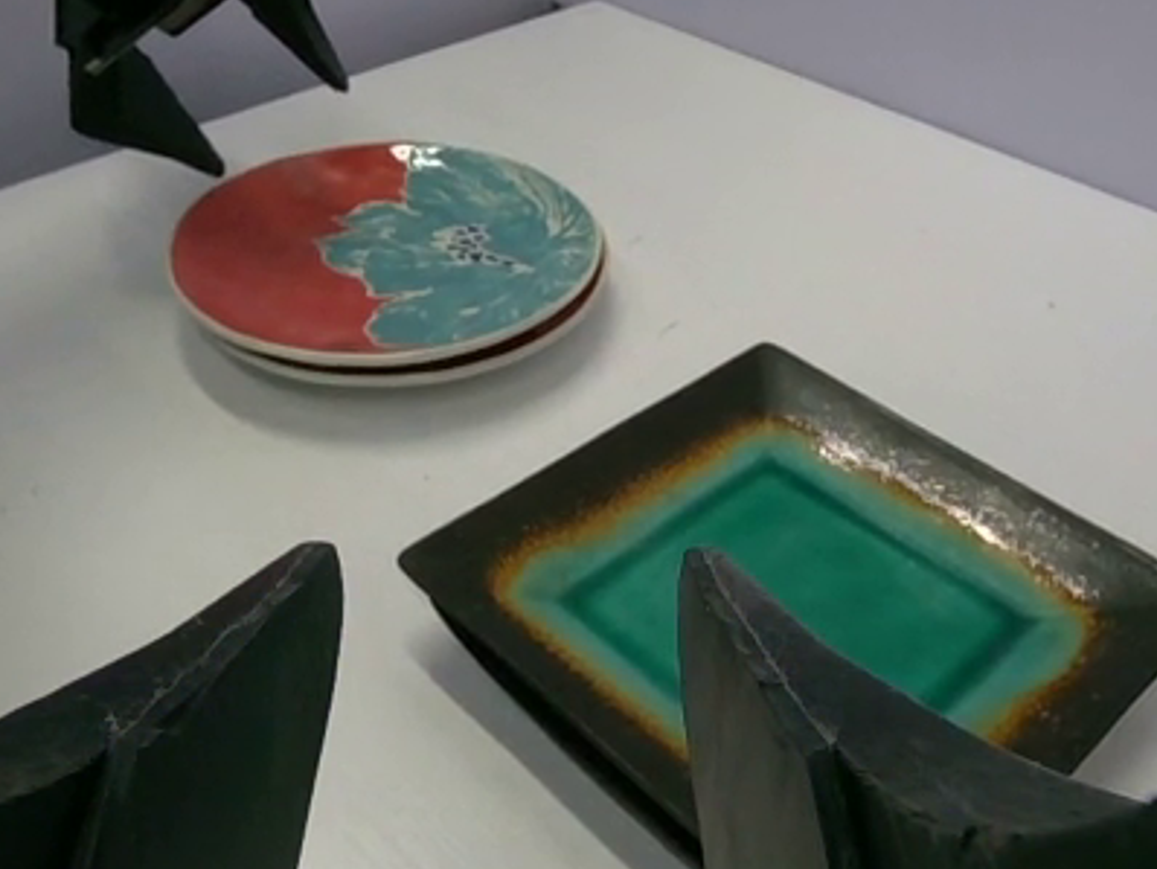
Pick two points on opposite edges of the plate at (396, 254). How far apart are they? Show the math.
Physical size ≈ 20.9 cm
Edges: (172, 255), (600, 255)
Size in the image = 600 - 172 = 428 px
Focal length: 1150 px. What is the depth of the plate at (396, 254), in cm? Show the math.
Depth = focal length · physical size / size in the image = 1150 · 20.9 / 428 = 56.2 cm
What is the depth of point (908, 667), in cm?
38.5
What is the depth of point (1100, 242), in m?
0.649
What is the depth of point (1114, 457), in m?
0.503
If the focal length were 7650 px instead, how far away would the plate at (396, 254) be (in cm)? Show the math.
Depth = focal length · physical size / size in the image = 7650 · 20.9 / 428 = 373.6 cm
